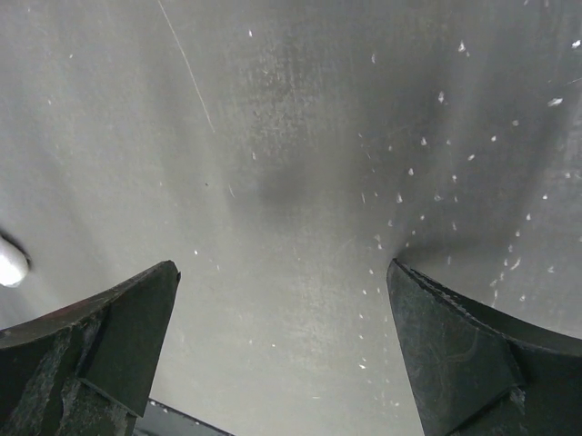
Which is nearer to the camera, would you say: the spot at (x=456, y=371) or the spot at (x=406, y=232)? Use a full sentence.
Answer:
Of the spot at (x=456, y=371) and the spot at (x=406, y=232), nearest the camera position is the spot at (x=456, y=371).
Find the depth of the spot at (x=310, y=128). Use a full sentence.
Answer:
From the viewpoint of this photo, the spot at (x=310, y=128) is 0.138 m away.
Is the spot at (x=357, y=330) more in the foreground than the spot at (x=467, y=351)?
Answer:
No.
How do the spot at (x=410, y=191) and the spot at (x=308, y=347) compare, which is closer to the camera? Use a full sentence.
Answer:
Weighing the spot at (x=410, y=191) against the spot at (x=308, y=347) for camera distance, the nearer is the spot at (x=410, y=191).
